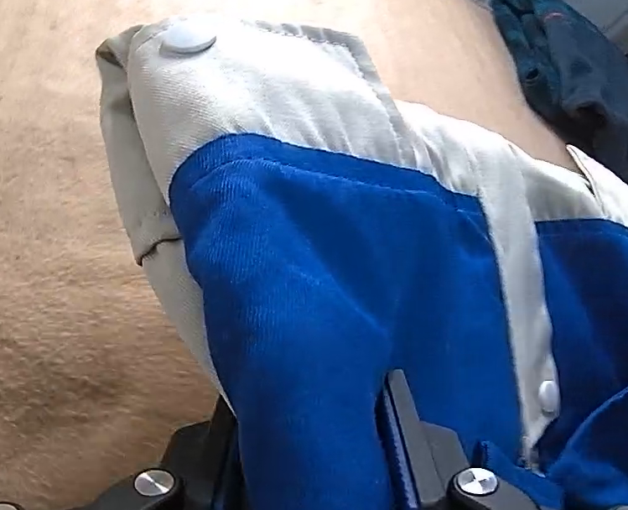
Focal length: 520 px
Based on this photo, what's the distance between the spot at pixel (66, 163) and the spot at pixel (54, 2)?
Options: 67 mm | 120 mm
120 mm
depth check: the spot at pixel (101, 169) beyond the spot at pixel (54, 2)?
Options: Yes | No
No
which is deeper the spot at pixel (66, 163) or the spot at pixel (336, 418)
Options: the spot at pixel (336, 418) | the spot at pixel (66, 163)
the spot at pixel (66, 163)
